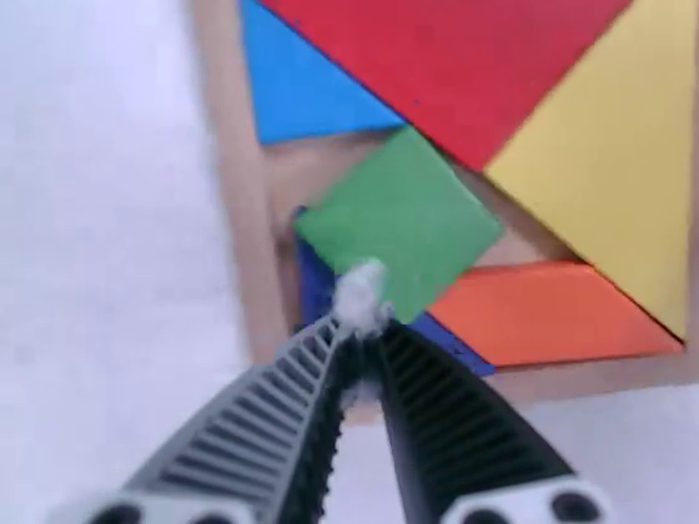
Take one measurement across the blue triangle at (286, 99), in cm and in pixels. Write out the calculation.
Physical span ≈ 2.5 cm
Endpoints: (257, 135), (323, 55)
Apparent span = √((323 − 257)² + (135 − 55)²) = 104 px
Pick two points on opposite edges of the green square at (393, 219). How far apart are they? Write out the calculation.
Physical span ≈ 3.7 cm
Endpoints: (350, 173), (452, 283)
Apparent span = √((452 − 350)² + (283 − 173)²) = 150 px
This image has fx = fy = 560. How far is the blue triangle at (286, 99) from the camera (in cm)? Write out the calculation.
Distance from the camera = focal length × physical span / apparent span = 560 × 2.5 / 104 = 13.5 cm
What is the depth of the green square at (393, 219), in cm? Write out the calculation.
Distance from the camera = focal length × physical span / apparent span = 560 × 3.7 / 150 = 13.8 cm
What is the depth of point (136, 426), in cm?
16.0
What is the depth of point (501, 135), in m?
0.134
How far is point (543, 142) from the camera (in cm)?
13.5
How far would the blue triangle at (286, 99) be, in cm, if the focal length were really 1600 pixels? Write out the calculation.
Distance from the camera = focal length × physical span / apparent span = 1600 × 2.5 / 104 = 38.5 cm
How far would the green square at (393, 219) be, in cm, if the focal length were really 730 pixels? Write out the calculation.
Distance from the camera = focal length × physical span / apparent span = 730 × 3.7 / 150 = 18.0 cm
